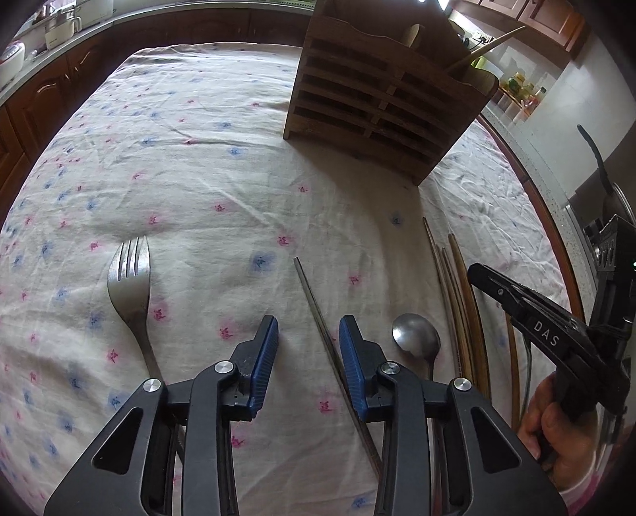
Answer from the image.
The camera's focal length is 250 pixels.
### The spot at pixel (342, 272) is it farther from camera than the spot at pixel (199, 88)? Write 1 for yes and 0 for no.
0

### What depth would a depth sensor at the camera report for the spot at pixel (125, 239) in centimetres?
12.3 cm

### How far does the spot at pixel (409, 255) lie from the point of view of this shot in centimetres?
17.2 cm

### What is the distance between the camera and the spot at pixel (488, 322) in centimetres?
16.6 cm

